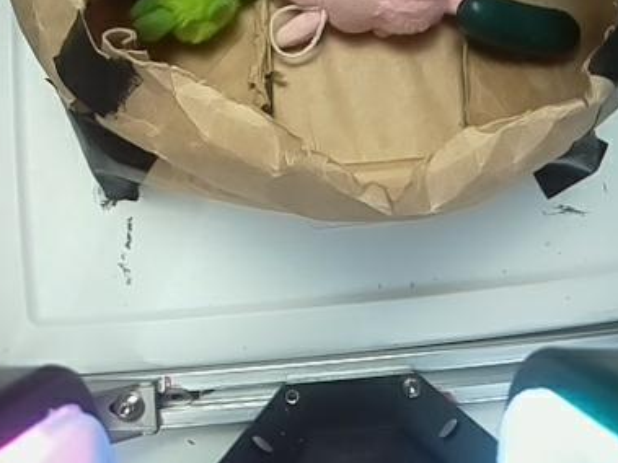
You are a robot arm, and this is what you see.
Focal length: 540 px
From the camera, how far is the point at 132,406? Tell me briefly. Around 28.3 cm.
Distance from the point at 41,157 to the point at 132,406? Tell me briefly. Around 14.7 cm, point to point.
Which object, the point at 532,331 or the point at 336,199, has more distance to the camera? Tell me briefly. That would be the point at 532,331.
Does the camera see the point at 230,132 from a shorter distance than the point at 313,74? yes
